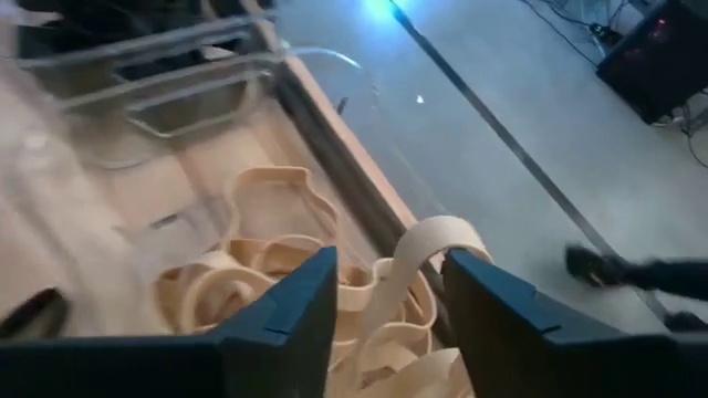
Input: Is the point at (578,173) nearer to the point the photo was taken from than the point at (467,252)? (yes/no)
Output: no
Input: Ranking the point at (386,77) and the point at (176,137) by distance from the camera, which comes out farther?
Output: the point at (386,77)
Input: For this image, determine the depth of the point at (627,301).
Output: 146.9 cm
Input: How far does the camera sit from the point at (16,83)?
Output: 25.5 cm
